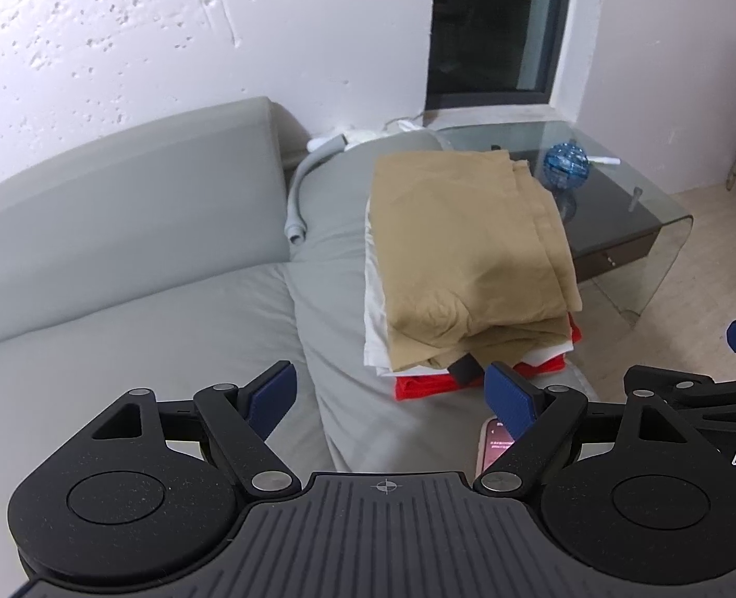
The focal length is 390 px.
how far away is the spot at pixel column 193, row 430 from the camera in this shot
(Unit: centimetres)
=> 8.9 centimetres.
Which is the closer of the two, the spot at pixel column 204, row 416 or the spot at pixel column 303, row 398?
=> The spot at pixel column 204, row 416.
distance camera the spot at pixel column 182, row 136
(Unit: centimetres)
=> 52.9 centimetres.
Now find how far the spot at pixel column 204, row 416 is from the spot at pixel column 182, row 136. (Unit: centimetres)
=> 58.8 centimetres.
